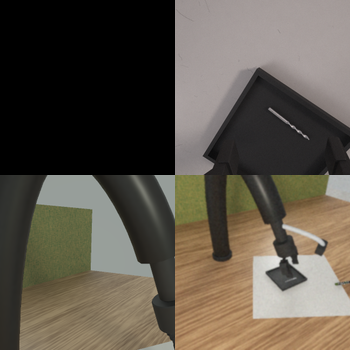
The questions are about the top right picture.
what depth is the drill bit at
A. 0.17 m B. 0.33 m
A. 0.17 m
